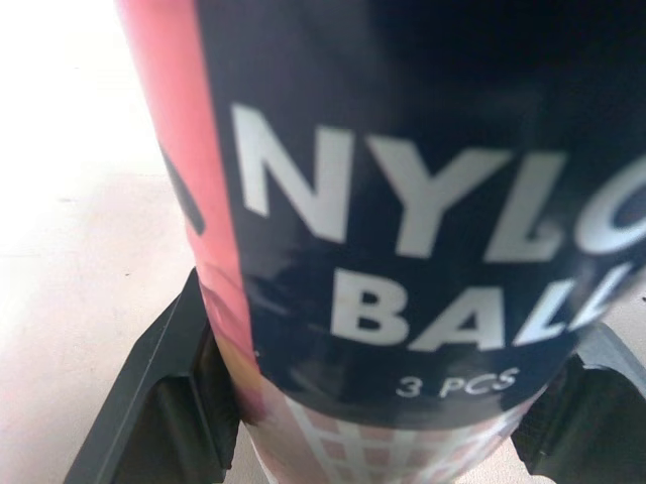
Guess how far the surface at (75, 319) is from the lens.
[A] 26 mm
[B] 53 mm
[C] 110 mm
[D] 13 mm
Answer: C
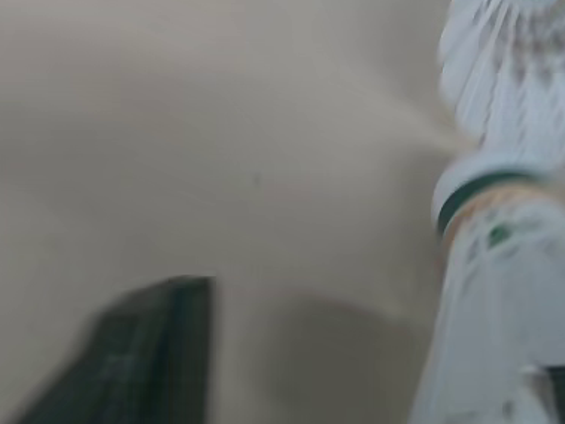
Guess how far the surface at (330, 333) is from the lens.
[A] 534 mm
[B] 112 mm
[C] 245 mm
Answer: B
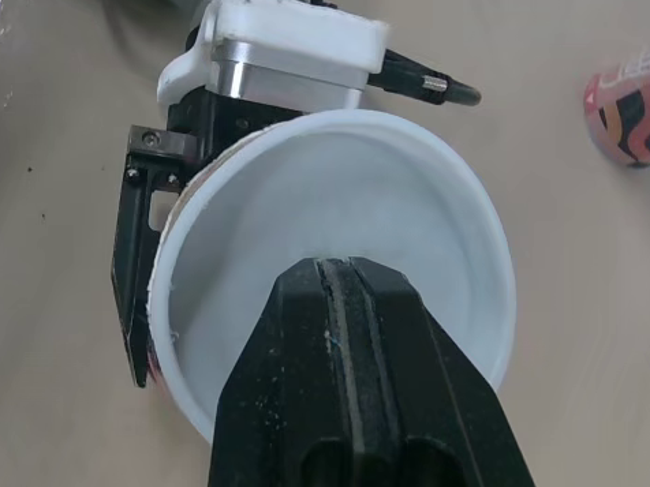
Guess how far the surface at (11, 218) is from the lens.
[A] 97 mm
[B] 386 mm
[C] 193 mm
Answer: C
